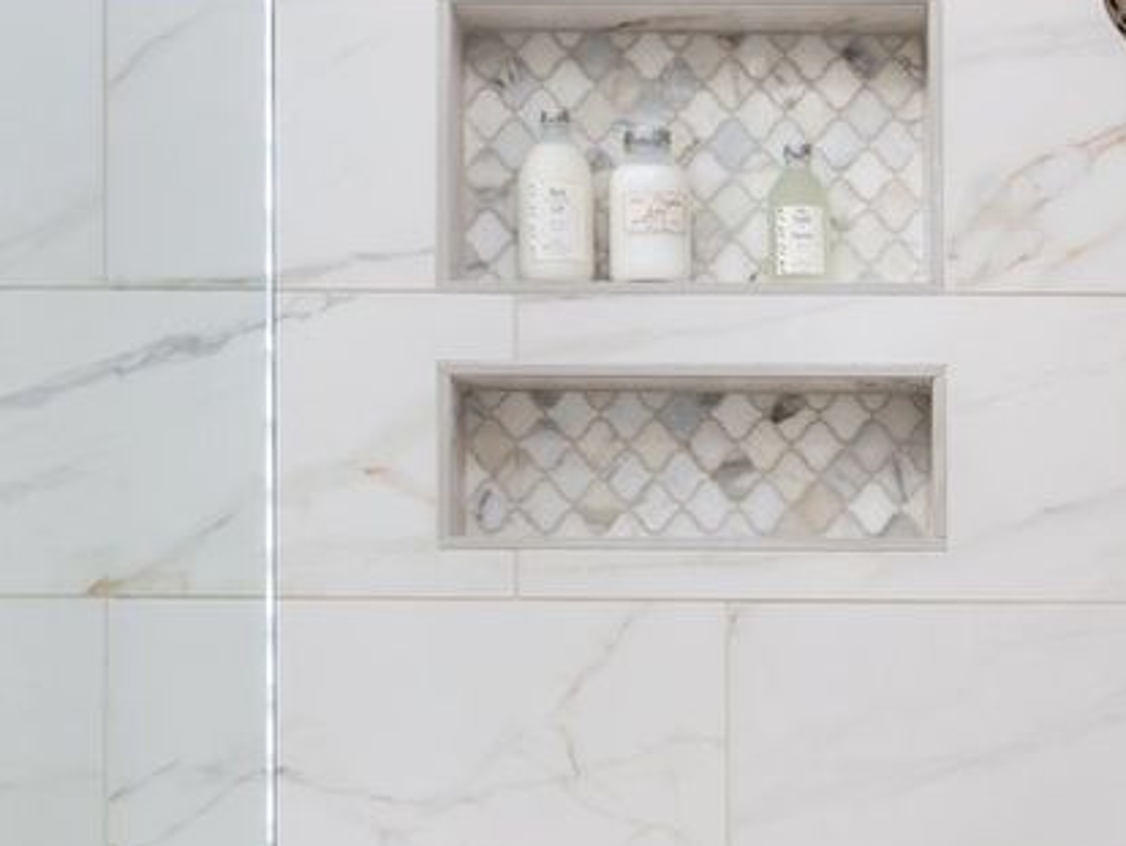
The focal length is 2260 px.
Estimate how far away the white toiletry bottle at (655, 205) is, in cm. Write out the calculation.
Edge pixels: (650, 127), (649, 285)
Actual size ≈ 17.6 cm
Apparent size = √((650 - 649)² + (285 - 127)²) = 158 px
Distance from the camera = focal length · actual size / apparent size = 2260 · 17.6 / 158 = 251.7 cm
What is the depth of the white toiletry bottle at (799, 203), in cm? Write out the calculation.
Edge pixels: (799, 141), (802, 283)
Actual size ≈ 16.0 cm
Apparent size = √((802 - 799)² + (283 - 141)²) = 142 px
Distance from the camera = focal length · actual size / apparent size = 2260 · 16.0 / 142 = 254.6 cm
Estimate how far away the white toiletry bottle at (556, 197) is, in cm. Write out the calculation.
Edge pixels: (554, 110), (557, 285)
Actual size ≈ 19.6 cm
Apparent size = √((557 - 554)² + (285 - 110)²) = 175 px
Distance from the camera = focal length · actual size / apparent size = 2260 · 19.6 / 175 = 253.1 cm
